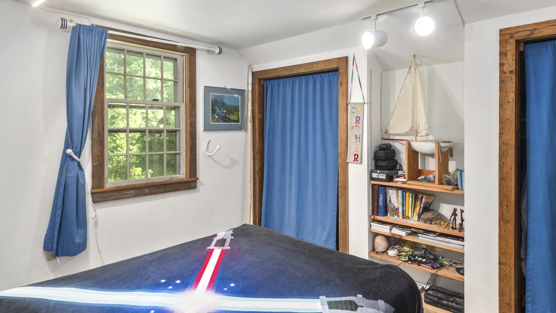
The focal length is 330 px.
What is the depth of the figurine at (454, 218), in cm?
226.5
